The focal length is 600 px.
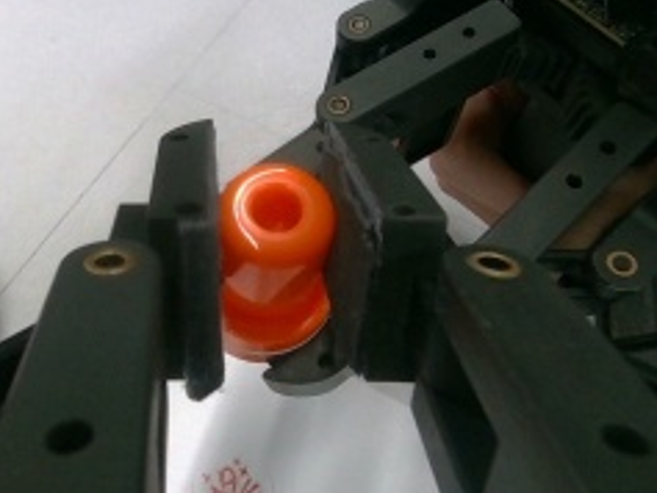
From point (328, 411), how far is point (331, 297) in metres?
0.10

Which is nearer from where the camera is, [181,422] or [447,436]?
[447,436]

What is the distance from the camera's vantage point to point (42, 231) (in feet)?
0.64

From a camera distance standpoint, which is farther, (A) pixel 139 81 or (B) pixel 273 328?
(A) pixel 139 81

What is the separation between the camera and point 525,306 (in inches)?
2.92

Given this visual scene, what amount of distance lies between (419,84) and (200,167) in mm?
61

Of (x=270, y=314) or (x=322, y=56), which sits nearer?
(x=270, y=314)

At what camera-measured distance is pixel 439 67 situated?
0.14m

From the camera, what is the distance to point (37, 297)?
18.0cm

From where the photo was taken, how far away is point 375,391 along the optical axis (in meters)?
0.20

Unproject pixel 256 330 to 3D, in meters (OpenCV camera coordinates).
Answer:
(-0.013, 0.015, 0.105)

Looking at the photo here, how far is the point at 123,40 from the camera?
269 mm

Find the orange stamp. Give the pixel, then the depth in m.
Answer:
[275,264], 0.097 m

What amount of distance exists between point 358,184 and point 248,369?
0.11 metres

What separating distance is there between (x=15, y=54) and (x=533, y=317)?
248 millimetres

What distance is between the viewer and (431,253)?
87mm

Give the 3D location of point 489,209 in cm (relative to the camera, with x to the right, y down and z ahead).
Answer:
(4.6, -1.1, 18.8)

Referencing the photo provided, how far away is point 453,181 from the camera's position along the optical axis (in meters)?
0.19
